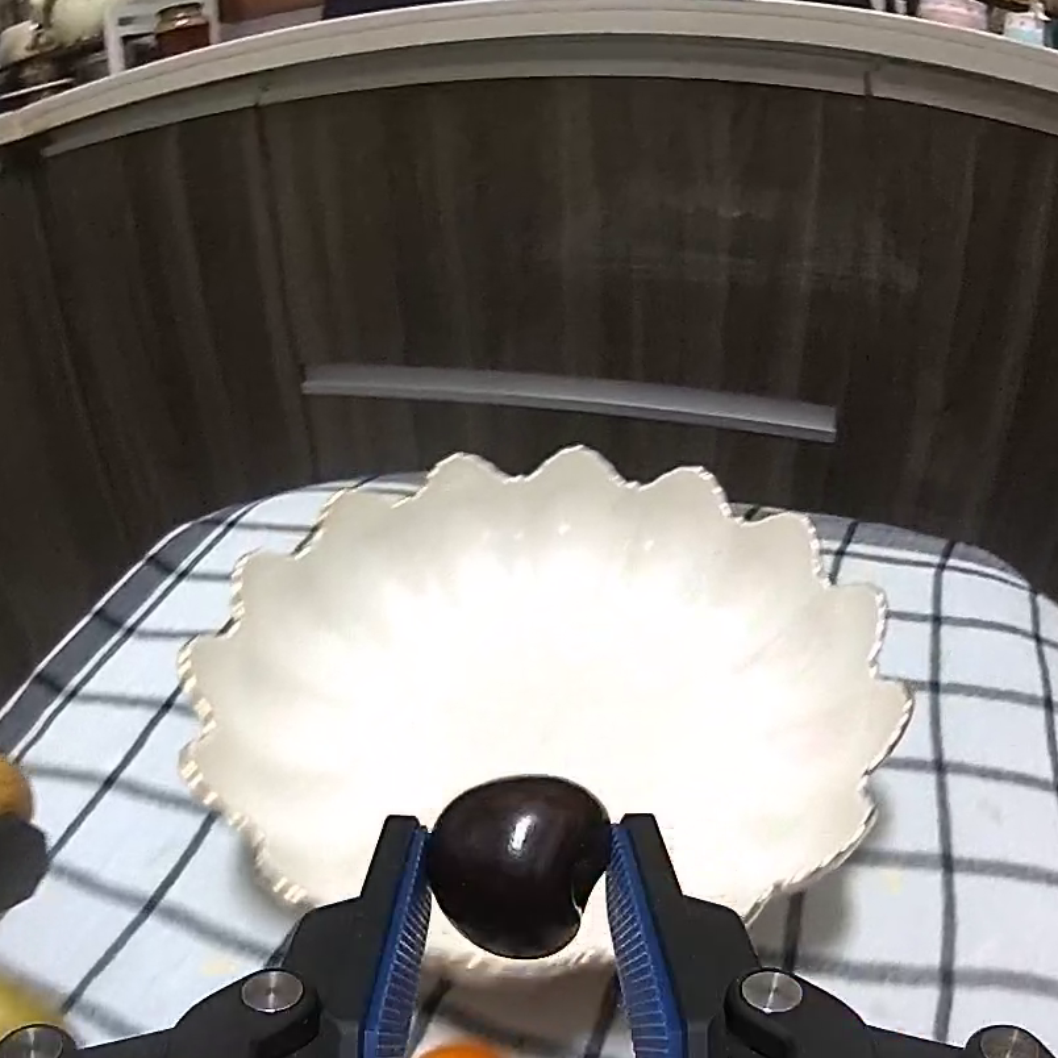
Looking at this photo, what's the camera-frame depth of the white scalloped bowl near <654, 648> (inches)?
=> 15.1 inches.
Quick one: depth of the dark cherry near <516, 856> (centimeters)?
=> 10.4 centimeters.
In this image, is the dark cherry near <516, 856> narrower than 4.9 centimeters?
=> Yes.
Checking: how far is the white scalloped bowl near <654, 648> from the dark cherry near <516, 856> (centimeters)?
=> 28.8 centimeters.
